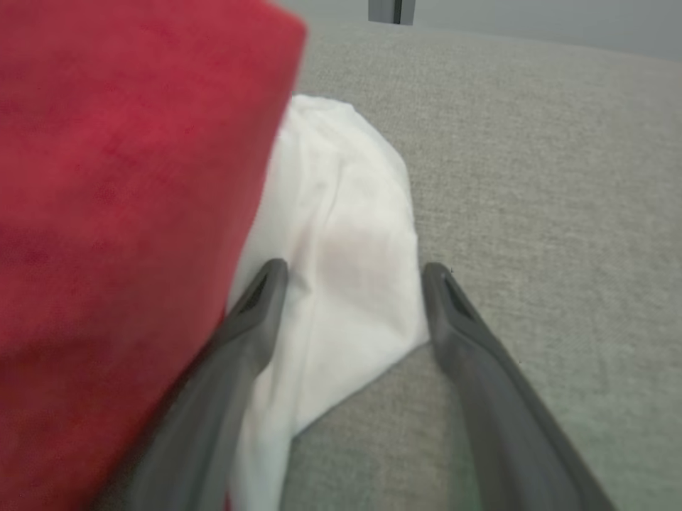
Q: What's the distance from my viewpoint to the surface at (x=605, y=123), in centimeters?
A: 14.0 centimeters
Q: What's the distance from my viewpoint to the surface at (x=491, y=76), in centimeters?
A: 16.5 centimeters
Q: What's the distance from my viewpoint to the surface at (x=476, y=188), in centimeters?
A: 11.8 centimeters
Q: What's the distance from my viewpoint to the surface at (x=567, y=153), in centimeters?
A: 12.8 centimeters
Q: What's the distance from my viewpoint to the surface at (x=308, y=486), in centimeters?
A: 7.3 centimeters
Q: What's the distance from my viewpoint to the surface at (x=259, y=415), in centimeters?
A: 7.9 centimeters
